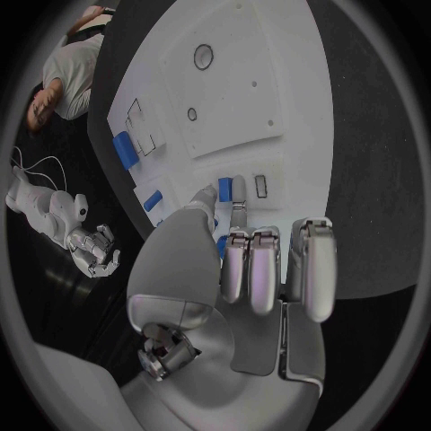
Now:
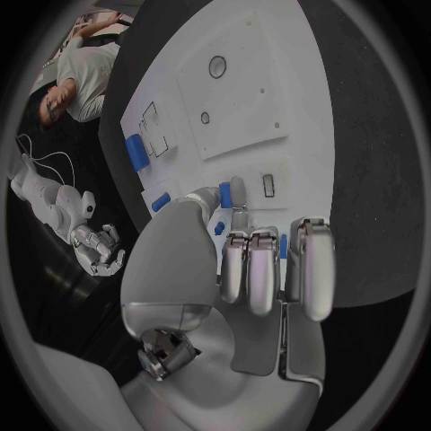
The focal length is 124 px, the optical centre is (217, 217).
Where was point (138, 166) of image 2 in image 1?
[128, 164]
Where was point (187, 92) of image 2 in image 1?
[172, 87]
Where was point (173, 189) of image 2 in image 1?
[165, 186]
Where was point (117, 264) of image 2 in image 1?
[113, 264]
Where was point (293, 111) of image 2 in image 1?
[289, 107]
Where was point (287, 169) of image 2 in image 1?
[281, 170]
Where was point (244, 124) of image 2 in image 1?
[234, 121]
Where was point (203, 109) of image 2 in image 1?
[189, 106]
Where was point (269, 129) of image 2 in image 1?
[262, 127]
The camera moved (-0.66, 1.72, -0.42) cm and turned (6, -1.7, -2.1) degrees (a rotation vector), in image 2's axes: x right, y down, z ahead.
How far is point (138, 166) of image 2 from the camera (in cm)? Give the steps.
Match in image 1: (128, 164)
Lens distortion: too large to triangulate
Depth ≈ 21.3 cm
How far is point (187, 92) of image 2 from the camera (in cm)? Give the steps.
Match in image 1: (172, 87)
Lens distortion: too large to triangulate
Depth ≈ 12.6 cm
